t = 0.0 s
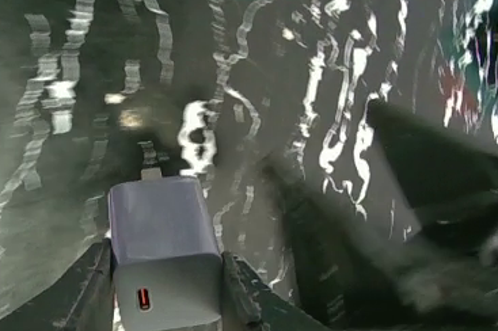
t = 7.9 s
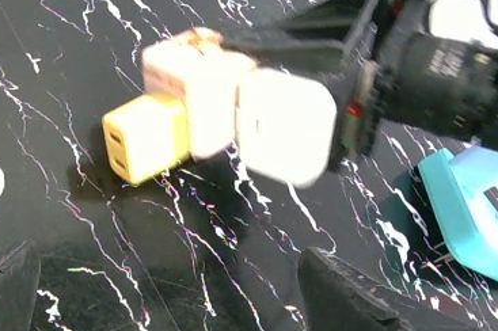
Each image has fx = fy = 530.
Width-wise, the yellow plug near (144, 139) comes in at 53 millimeters.
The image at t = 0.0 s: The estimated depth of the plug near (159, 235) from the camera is 139 millimeters.
